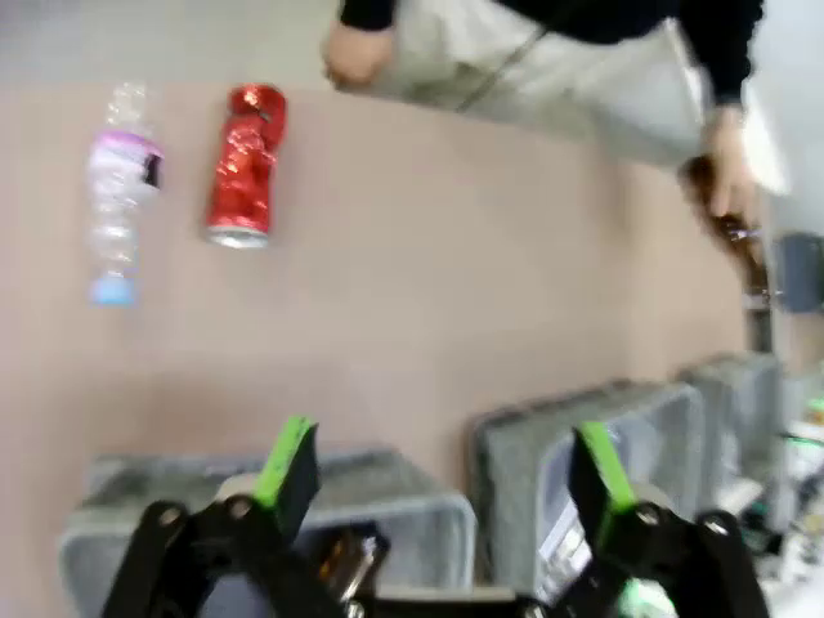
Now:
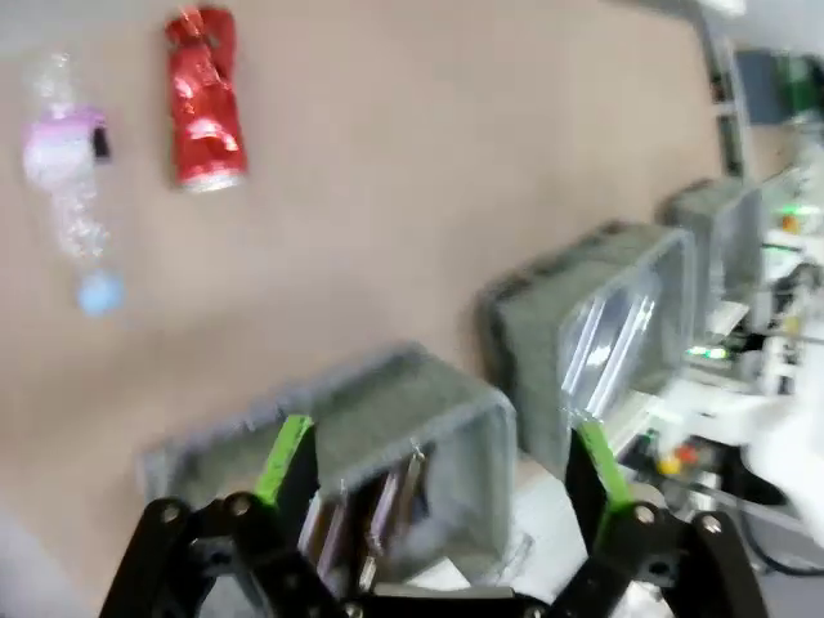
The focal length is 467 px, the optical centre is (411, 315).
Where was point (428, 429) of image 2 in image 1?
[374, 508]
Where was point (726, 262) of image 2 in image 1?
[742, 440]
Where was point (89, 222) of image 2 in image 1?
[124, 226]
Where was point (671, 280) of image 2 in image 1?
[675, 439]
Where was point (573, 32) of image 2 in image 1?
[603, 190]
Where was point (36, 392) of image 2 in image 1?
[24, 362]
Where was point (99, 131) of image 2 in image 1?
[154, 159]
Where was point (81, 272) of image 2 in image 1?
[101, 268]
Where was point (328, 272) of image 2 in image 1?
[322, 354]
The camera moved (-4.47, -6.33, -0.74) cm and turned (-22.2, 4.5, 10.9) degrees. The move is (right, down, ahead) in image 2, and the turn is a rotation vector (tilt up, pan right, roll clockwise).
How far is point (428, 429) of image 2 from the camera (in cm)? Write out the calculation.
Match in image 1: (374, 508)
Lens distortion: too large to triangulate
Depth by eye ≈ 30.7 cm
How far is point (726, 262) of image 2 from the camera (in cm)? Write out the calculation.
Match in image 1: (742, 440)
Lens distortion: too large to triangulate
Depth by eye ≈ 78.5 cm
